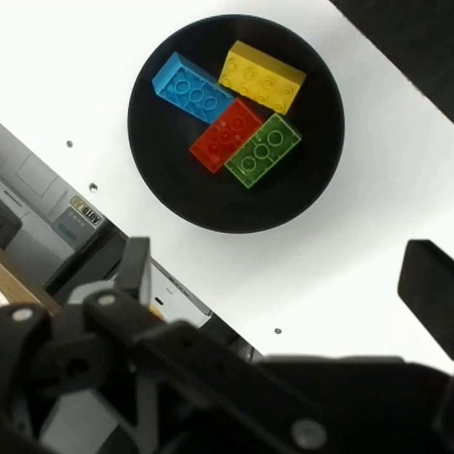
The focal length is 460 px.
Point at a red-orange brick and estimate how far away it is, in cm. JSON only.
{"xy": [227, 133], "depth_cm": 40.5}
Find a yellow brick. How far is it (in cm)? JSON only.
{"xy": [259, 79], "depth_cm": 35.9}
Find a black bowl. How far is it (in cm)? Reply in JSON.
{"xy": [174, 188], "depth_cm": 41.2}
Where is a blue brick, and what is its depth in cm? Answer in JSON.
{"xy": [190, 87], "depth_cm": 37.9}
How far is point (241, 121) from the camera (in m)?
0.40
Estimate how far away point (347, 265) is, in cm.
45.0
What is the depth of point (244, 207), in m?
0.42
